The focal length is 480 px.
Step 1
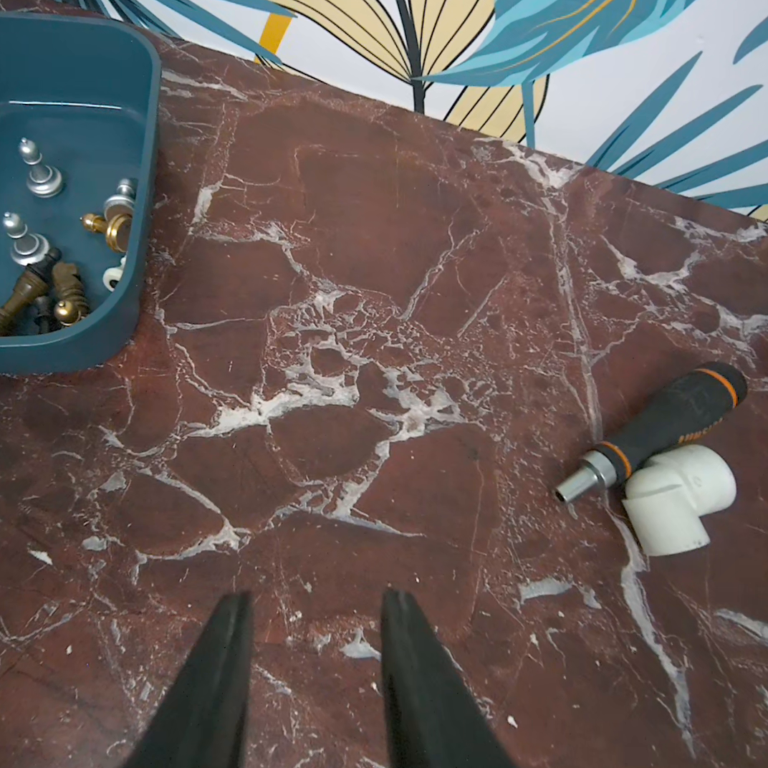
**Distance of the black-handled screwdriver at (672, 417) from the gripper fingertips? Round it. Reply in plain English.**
The straight-line distance between the gripper tips and the black-handled screwdriver at (672, 417) is 32 cm.

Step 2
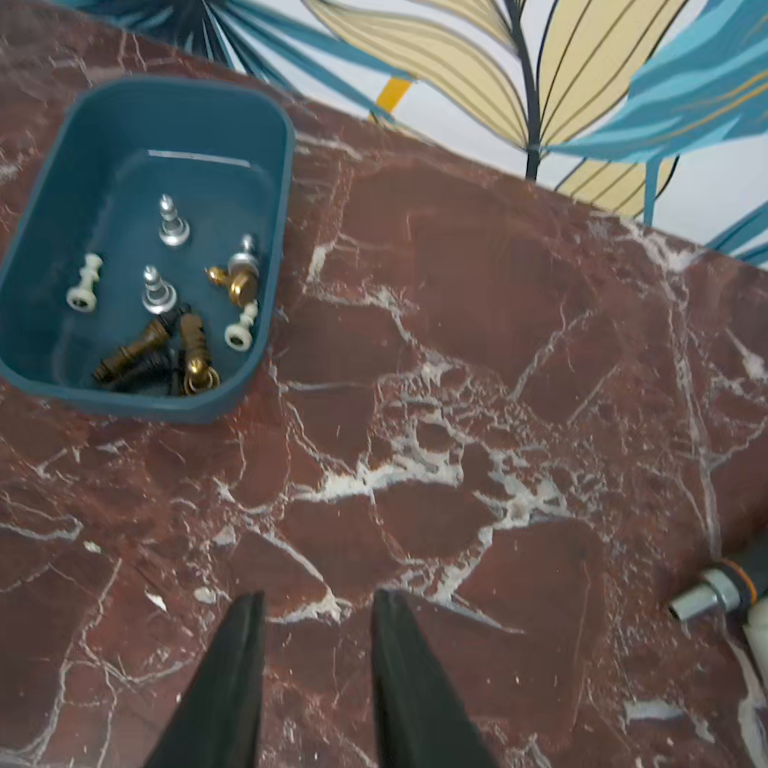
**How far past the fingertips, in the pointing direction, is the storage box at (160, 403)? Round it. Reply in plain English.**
To be level with the storage box at (160, 403), the gripper must still advance 16 cm.

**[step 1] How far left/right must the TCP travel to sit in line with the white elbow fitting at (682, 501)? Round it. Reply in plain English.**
Laterally, the white elbow fitting at (682, 501) lies away from the gripper tips by 21 cm to the right.

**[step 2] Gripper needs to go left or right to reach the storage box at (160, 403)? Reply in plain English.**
Relative to the end effector, the storage box at (160, 403) falls on the left.

